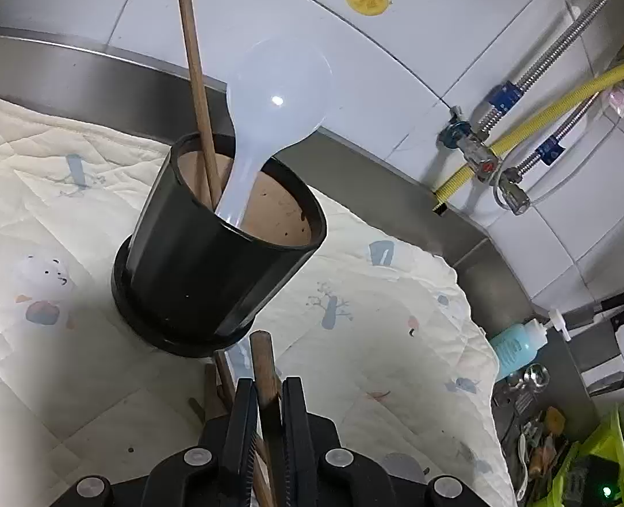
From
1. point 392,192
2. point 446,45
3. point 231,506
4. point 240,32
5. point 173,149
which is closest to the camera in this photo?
point 231,506

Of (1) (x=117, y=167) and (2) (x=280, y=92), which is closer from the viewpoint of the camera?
(2) (x=280, y=92)

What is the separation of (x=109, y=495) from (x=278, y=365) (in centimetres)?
21.5

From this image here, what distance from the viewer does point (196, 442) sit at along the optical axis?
0.18m

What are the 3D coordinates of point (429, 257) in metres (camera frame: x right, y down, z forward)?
(0.184, 0.004, 0.532)

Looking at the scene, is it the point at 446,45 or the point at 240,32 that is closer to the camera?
the point at 240,32

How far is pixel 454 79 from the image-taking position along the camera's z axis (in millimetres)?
352

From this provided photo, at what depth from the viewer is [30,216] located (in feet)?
0.66

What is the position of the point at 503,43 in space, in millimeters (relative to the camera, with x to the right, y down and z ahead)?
(232, -254, 321)

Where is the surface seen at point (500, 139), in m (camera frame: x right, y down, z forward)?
(0.267, -0.165, 0.433)

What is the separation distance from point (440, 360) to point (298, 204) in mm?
302

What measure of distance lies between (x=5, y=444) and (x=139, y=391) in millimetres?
90

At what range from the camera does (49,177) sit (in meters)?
0.23

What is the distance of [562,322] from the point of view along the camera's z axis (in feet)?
1.46

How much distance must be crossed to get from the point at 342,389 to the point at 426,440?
115 millimetres

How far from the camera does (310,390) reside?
0.27 meters

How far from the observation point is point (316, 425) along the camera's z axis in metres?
0.09

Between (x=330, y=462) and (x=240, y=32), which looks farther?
(x=240, y=32)

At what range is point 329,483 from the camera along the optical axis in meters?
0.07

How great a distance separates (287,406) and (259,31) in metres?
0.29

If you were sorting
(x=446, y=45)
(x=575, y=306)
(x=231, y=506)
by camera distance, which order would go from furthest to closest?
(x=575, y=306), (x=446, y=45), (x=231, y=506)

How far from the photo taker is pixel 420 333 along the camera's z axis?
430 mm

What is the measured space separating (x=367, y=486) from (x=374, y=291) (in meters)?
0.36
